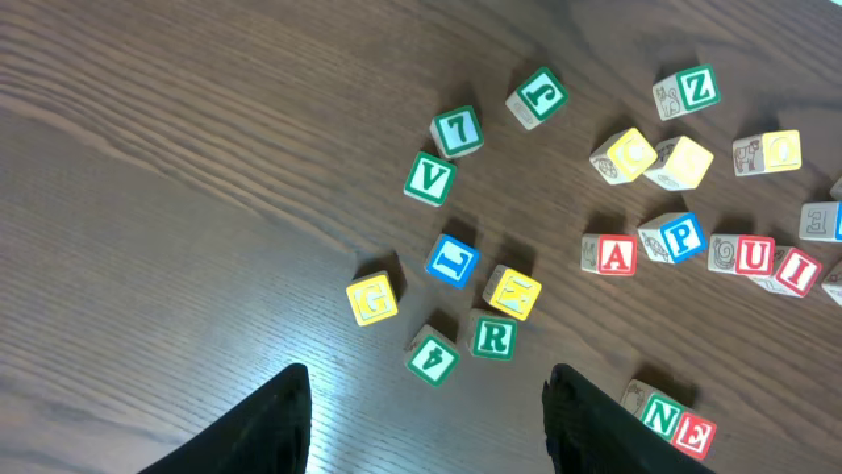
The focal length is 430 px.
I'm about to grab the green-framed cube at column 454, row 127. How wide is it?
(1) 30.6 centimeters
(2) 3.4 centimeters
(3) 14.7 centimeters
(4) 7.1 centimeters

(2)

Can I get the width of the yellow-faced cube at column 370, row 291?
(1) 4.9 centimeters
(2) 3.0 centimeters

(2)

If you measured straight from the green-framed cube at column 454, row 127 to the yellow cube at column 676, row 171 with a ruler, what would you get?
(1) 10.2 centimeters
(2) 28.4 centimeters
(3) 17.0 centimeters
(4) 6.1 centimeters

(3)

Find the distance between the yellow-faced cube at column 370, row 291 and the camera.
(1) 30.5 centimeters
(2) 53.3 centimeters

(1)

